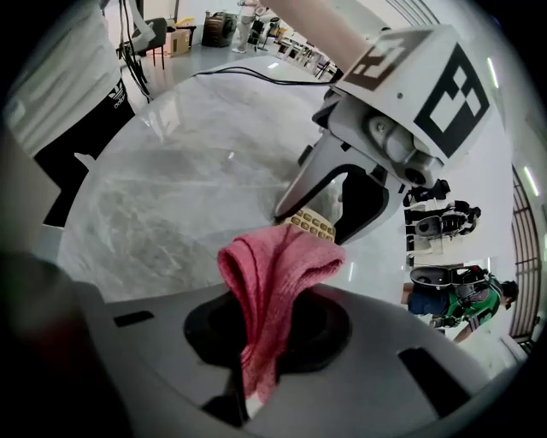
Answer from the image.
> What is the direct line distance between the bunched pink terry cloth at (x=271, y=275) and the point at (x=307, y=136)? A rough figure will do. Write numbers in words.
two hundred forty-one millimetres
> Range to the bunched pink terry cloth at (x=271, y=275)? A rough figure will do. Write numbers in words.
seventy-six millimetres
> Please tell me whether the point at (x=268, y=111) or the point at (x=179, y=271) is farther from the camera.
the point at (x=268, y=111)
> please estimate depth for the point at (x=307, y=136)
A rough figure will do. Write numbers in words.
two hundred twenty-two millimetres
